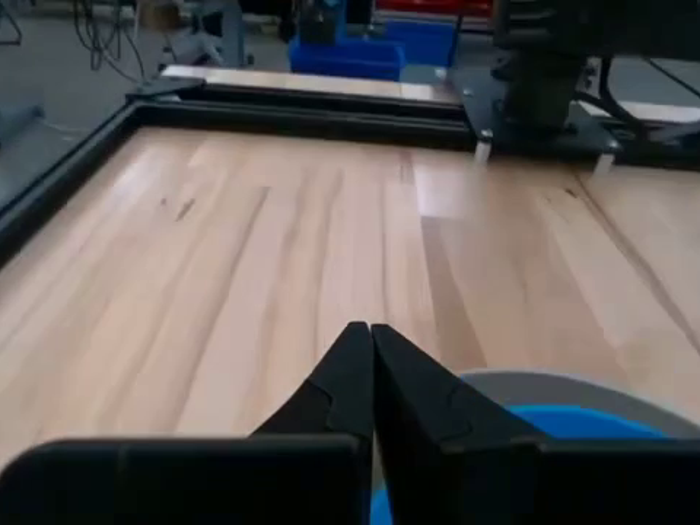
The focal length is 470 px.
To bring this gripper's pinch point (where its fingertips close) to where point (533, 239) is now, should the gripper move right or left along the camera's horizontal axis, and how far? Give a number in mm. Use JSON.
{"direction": "right", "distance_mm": 121}

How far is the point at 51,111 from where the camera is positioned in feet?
7.94

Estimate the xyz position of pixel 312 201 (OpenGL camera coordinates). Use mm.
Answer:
(-27, 44, -343)

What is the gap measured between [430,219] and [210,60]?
9.422 feet

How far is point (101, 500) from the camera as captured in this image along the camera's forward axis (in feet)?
0.11

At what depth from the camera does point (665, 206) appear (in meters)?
0.39

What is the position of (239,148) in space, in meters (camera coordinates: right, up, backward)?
(-0.095, 0.099, -0.403)

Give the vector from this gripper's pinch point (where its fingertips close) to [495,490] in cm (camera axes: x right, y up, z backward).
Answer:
(0.9, -0.1, 6.6)

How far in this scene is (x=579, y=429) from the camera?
0.13 m

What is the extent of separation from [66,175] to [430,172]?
0.28m

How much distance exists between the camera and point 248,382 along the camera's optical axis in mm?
215

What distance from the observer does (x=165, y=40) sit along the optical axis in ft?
9.66

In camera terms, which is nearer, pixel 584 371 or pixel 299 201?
pixel 584 371

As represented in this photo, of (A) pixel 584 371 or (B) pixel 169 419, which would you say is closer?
(B) pixel 169 419

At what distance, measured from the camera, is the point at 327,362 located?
8.4 cm

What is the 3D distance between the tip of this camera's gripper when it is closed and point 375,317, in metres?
0.15

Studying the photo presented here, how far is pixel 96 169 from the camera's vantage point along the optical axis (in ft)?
1.16

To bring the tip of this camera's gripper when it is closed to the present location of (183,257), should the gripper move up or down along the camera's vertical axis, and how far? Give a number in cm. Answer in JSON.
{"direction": "up", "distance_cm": 2.3}

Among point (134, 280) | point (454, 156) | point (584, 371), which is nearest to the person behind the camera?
point (584, 371)

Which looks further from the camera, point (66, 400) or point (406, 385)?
point (66, 400)

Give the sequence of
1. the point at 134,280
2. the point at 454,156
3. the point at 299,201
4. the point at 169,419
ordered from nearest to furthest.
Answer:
the point at 169,419, the point at 134,280, the point at 299,201, the point at 454,156

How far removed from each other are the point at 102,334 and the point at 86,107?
9.077ft

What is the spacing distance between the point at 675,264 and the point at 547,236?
0.08m

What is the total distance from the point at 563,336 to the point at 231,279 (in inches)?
7.32

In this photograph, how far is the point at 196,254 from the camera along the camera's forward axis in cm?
28.3

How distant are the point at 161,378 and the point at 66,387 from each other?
0.04 metres

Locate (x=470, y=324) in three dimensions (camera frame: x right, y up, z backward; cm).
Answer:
(6.5, -3.4, -25.8)
